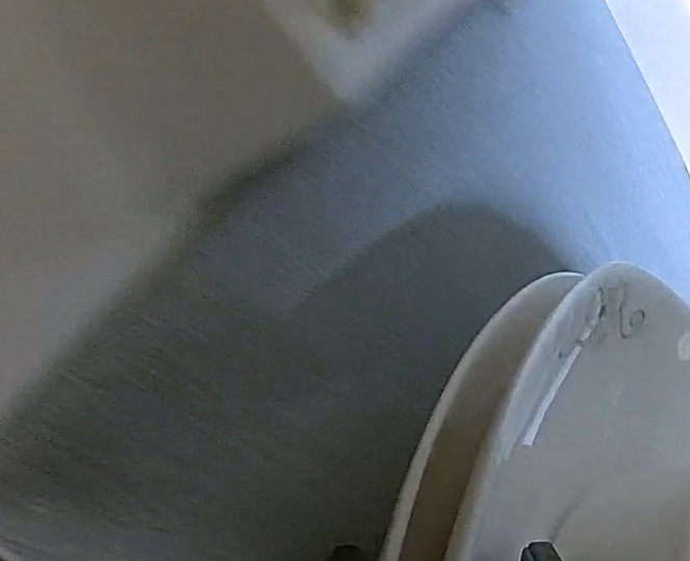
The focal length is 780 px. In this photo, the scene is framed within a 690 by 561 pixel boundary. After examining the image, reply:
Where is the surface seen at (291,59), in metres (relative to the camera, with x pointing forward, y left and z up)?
(0.175, 0.013, 0.051)

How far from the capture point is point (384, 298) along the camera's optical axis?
218 mm

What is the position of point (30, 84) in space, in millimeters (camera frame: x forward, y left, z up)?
(144, 64, 40)

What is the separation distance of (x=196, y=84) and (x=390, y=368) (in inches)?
3.87

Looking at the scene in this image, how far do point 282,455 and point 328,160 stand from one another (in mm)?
78

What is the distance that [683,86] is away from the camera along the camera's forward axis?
0.326 meters

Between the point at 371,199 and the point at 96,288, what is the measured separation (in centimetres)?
8.8

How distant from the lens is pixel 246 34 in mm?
161

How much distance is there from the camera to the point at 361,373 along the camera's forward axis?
208 mm

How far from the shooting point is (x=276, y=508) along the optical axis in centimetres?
18.1

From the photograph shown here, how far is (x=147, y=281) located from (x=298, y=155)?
55mm

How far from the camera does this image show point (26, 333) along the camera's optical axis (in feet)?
0.491

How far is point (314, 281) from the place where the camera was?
0.200 metres

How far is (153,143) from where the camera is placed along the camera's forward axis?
157mm

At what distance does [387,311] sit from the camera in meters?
0.218

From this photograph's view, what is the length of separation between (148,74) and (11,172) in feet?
0.114

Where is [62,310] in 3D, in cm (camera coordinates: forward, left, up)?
(15.3, 5.9, -0.5)
